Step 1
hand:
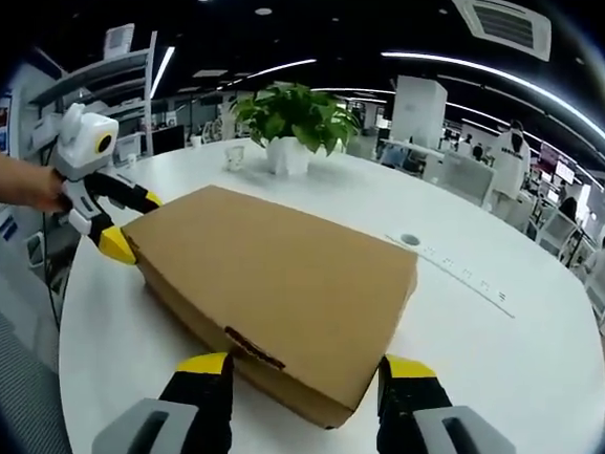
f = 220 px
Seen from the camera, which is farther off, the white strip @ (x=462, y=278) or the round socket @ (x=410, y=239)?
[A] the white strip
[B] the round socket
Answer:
[B] the round socket
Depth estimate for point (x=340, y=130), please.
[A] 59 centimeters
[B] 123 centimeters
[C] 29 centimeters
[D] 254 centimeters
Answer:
[A] 59 centimeters
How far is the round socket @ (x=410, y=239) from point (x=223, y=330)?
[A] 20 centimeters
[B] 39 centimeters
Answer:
[B] 39 centimeters
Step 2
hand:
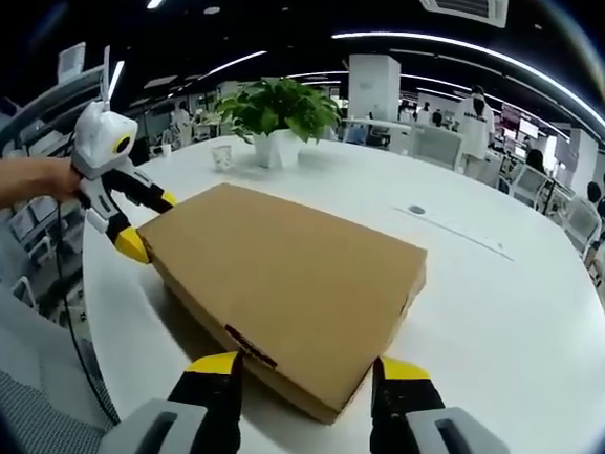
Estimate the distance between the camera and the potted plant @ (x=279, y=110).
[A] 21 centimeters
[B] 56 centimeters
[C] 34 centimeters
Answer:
[B] 56 centimeters
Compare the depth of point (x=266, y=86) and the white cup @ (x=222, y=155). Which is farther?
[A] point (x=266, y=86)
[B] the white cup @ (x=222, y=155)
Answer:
[B] the white cup @ (x=222, y=155)
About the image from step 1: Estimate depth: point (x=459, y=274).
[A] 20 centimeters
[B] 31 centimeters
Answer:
[B] 31 centimeters
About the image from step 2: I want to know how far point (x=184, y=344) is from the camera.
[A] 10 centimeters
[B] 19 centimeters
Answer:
[B] 19 centimeters
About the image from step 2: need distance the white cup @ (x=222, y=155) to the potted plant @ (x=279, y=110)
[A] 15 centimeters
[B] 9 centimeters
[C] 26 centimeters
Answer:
[C] 26 centimeters
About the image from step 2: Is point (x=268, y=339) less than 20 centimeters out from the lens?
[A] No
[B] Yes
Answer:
[B] Yes
